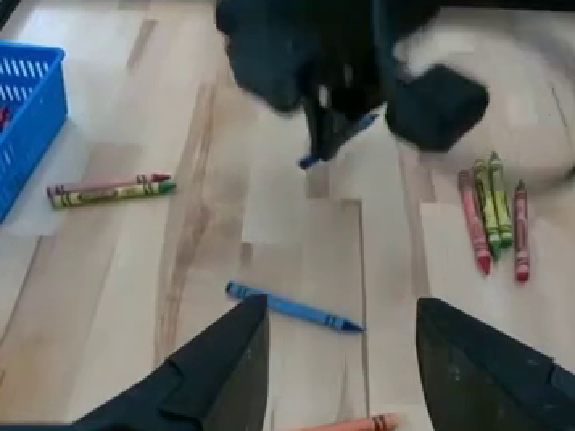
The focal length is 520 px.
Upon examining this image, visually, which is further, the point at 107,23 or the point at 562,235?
the point at 107,23

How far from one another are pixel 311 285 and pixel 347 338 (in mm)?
44

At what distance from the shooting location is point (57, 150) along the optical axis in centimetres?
42.9

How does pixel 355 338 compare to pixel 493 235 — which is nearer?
pixel 355 338

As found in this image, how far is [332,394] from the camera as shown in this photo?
304mm

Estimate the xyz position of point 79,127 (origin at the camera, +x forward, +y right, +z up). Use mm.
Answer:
(445, -175, 74)

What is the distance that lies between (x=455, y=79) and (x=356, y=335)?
167 mm

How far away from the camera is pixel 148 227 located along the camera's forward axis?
1.250 ft

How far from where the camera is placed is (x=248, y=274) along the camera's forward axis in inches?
14.03

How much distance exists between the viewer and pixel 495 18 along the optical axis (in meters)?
0.550

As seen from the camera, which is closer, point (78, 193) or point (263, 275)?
point (263, 275)

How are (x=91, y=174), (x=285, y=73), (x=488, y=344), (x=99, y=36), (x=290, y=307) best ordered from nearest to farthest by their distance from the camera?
(x=488, y=344) < (x=285, y=73) < (x=290, y=307) < (x=91, y=174) < (x=99, y=36)

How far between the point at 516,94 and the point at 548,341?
24.8cm

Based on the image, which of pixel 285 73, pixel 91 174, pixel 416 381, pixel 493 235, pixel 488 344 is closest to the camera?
pixel 488 344

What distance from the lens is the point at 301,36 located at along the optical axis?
0.907 feet

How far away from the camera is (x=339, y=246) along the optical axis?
37.1 centimetres

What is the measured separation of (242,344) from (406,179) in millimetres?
349

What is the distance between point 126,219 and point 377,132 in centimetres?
21.6

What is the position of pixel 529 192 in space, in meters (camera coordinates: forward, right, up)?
(0.402, 0.188, 0.018)

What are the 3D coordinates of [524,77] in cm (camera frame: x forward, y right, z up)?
(48.9, 22.3, 13.0)

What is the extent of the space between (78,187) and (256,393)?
1.138 ft

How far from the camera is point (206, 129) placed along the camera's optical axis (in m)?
0.444

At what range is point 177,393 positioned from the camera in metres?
0.065
